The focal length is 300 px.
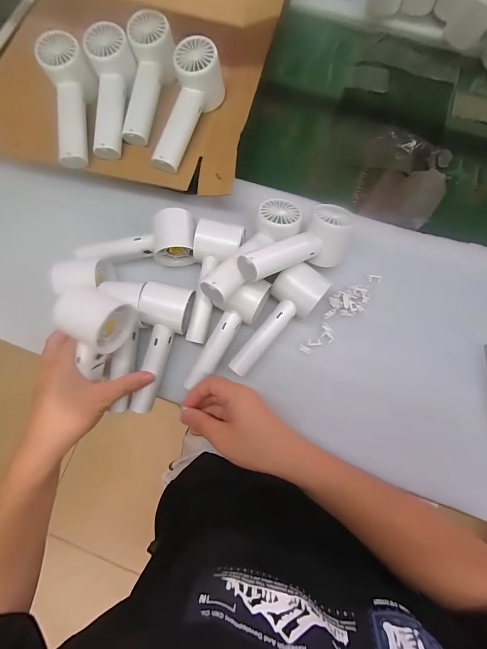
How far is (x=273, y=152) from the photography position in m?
0.457

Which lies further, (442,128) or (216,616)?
(442,128)

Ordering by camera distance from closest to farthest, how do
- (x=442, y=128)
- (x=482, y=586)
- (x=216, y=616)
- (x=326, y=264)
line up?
(x=216, y=616) < (x=482, y=586) < (x=326, y=264) < (x=442, y=128)

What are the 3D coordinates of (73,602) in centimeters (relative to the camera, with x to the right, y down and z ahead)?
(-49.4, 80.9, 86.5)

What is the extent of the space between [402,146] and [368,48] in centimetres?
19.7

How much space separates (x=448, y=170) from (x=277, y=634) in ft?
1.921

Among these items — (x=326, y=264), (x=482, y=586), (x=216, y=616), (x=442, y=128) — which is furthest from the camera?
(x=442, y=128)

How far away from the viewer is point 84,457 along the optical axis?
104.6cm

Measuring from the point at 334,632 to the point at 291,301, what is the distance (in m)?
0.299

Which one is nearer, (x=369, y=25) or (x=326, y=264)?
(x=326, y=264)

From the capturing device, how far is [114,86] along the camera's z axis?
1.299 feet

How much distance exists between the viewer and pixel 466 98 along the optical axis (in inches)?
18.51

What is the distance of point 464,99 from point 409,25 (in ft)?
0.509

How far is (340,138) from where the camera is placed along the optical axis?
462 millimetres

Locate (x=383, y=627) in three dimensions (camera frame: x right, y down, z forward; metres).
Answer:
(0.111, 0.239, 0.235)

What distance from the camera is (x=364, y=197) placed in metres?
0.437

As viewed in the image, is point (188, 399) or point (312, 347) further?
point (312, 347)

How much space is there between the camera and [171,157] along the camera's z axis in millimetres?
378

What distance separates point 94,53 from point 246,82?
19.3 centimetres

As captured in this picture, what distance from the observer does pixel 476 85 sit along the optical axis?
477 mm

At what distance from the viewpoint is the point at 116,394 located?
326mm

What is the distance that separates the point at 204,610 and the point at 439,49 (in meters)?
0.799

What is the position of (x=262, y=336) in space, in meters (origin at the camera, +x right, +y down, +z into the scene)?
(0.023, 0.015, 0.360)
